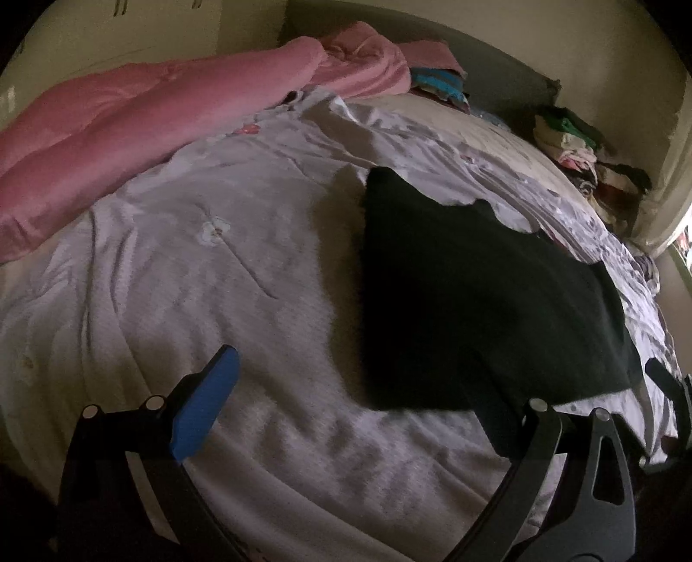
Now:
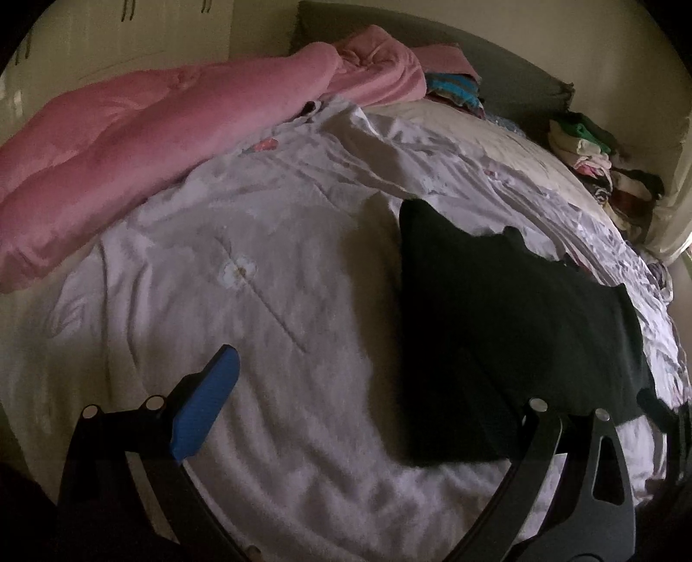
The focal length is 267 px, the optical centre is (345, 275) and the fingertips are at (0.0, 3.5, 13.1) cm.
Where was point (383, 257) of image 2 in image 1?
[350, 220]
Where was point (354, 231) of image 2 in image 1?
[323, 198]
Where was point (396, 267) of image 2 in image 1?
[360, 228]
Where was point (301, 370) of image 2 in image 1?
[265, 311]
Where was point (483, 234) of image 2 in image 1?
[452, 204]
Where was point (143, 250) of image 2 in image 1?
[130, 216]
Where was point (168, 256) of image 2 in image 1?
[152, 221]
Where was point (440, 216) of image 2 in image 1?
[406, 184]
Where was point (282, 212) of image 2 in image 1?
[258, 182]
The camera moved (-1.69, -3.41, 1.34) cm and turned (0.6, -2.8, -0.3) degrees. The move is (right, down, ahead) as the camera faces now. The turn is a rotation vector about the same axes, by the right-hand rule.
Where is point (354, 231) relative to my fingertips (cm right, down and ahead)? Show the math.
Match in image 1: (323, 198)
Lens distortion: too large to triangulate
Depth: about 24.9 cm
Right of the camera = (x - centre x) * depth / focal length = (354 - 345) * 24.9 / 267 = 0.8 cm
Down from the camera = (y - centre y) * depth / focal length = (231 - 275) * 24.9 / 267 = -4.1 cm
Offset = (right, down, depth) - fingertips = (0.8, -4.1, 24.9) - (0.0, 3.5, 13.1) = (0.8, -7.6, 11.8) cm
Between the fingers? no
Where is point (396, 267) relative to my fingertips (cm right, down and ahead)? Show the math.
Match in image 1: (360, 228)
Lens distortion: small
With the camera's turn undone = (360, 228) rotated by (-0.6, 2.8, 0.3) degrees = (373, 231)
Shift in y = 231 - 267 = -36 px
Pixels from centre = 231 - 275 = -44 px
Depth = (focal length * move down - pixels from centre * move ahead) / shift = (267 * (-3.41) - (-44) * 1.34) / (-36) = (-910.47 - (-58.96)) / (-36) = -851.51 / (-36) = 23.7 cm
Right of the camera = (x - centre x) * depth / focal length = (396 - 345) * 23.7 / 267 = 4.5 cm
Down from the camera = (y - centre y) * depth / focal length = (267 - 275) * 23.7 / 267 = -0.7 cm
Offset = (right, down, depth) - fingertips = (4.5, -0.7, 23.7) - (0.0, 3.5, 13.1) = (4.5, -4.2, 10.6) cm
Between the fingers? no
